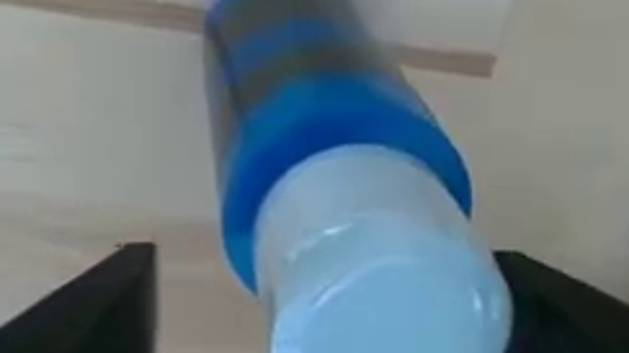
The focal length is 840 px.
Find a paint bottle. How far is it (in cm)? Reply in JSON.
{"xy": [351, 246], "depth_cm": 8.9}
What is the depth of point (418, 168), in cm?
10.2
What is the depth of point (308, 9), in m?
0.148
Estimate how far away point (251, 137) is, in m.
0.110
